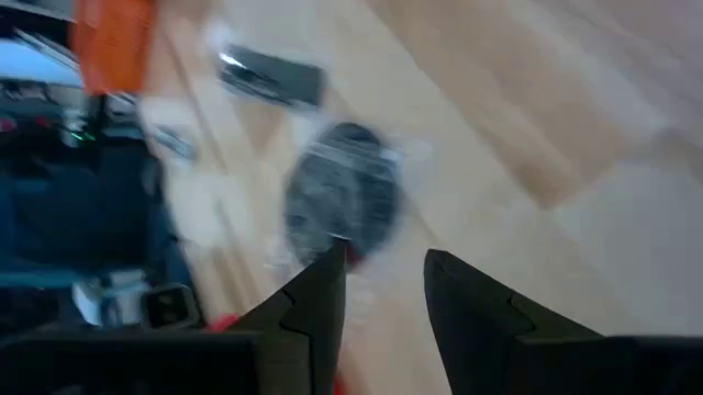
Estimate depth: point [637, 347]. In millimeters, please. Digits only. 35
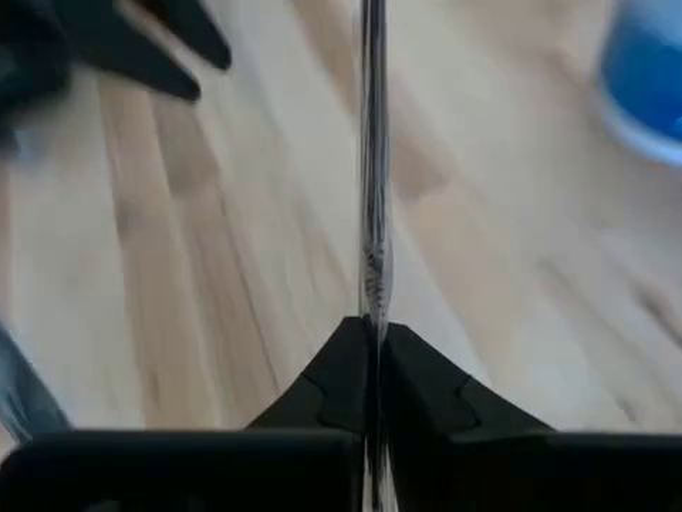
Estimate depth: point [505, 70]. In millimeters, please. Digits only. 292
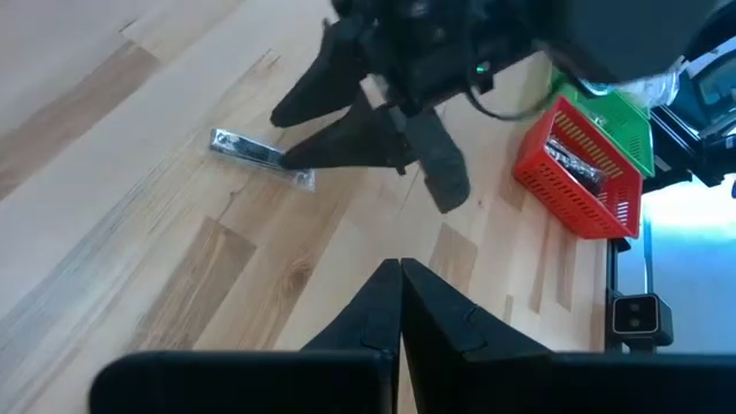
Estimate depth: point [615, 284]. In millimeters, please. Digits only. 447
